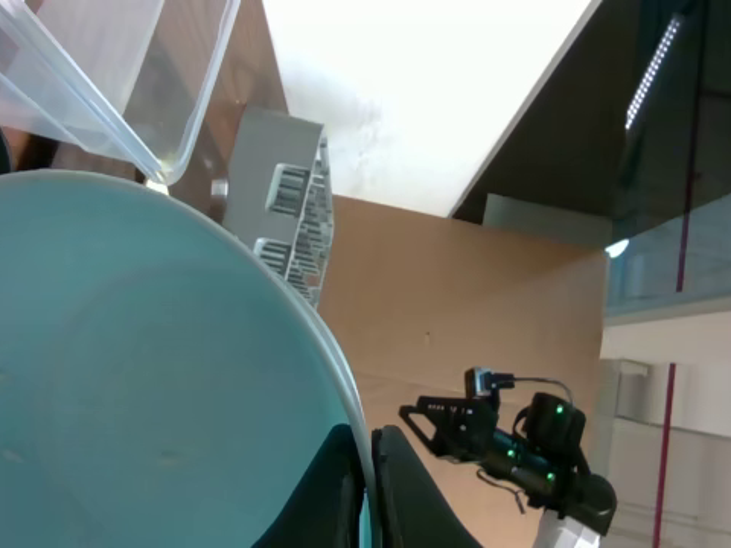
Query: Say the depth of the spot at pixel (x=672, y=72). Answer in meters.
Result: Close to 1.667 m.
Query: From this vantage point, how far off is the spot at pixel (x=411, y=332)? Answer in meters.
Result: Roughly 1.179 m from the viewpoint.
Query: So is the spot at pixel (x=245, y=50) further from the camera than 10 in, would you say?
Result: yes
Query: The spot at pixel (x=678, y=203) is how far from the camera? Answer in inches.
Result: It's 86.7 in away.
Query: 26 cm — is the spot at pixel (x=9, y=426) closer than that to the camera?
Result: yes
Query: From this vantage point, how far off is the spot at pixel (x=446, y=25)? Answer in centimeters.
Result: Looks like 57.1 cm.
